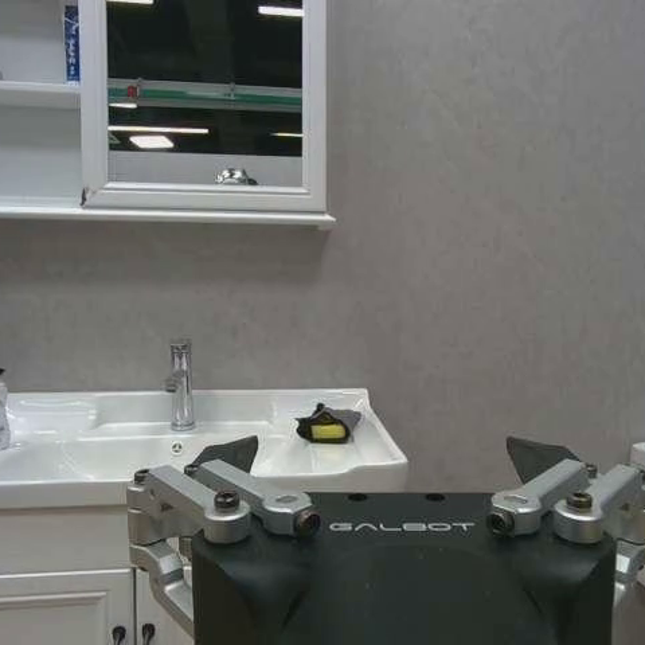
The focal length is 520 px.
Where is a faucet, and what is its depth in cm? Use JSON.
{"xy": [178, 383], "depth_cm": 99.3}
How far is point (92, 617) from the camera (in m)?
0.715
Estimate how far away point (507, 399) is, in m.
1.250
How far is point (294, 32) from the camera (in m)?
1.063
